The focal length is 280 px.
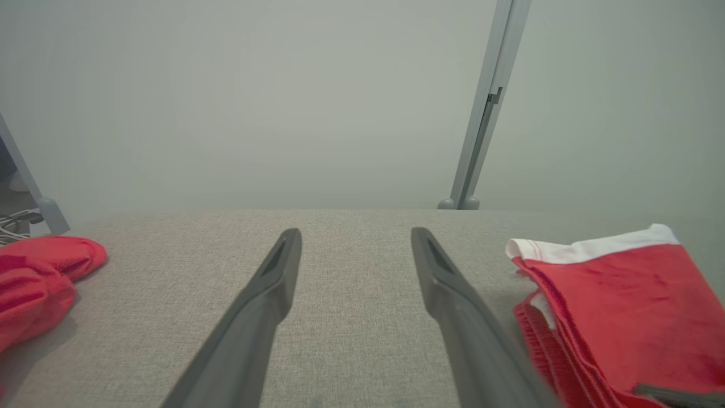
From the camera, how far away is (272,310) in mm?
74

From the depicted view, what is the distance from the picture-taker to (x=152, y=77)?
1.660ft

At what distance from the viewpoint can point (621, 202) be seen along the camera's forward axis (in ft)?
2.514

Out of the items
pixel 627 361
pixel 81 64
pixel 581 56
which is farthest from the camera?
pixel 581 56

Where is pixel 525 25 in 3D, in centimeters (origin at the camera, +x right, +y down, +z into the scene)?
(31.7, -37.4, 53.2)

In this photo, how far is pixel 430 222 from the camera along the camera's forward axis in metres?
0.362

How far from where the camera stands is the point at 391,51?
0.529m

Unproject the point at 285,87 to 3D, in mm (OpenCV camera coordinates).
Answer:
(-153, -251, 543)

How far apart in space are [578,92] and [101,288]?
86.3 cm

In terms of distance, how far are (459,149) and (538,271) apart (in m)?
0.513

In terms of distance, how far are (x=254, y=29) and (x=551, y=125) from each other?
661mm

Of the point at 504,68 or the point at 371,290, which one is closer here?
the point at 371,290

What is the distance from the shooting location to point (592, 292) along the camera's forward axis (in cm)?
17.7

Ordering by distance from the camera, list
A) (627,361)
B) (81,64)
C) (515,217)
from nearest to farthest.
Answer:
(627,361) → (515,217) → (81,64)

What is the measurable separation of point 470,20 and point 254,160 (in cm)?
51.2

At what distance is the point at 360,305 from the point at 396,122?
470 millimetres

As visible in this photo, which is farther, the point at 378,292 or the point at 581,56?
the point at 581,56

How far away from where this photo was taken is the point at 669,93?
2.013 feet

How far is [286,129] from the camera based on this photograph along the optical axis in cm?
58.4

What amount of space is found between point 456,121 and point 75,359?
0.663 m

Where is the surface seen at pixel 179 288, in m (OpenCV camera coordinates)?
(-0.157, 0.062, 0.234)

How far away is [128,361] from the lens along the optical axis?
17.5cm

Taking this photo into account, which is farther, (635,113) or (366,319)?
(635,113)
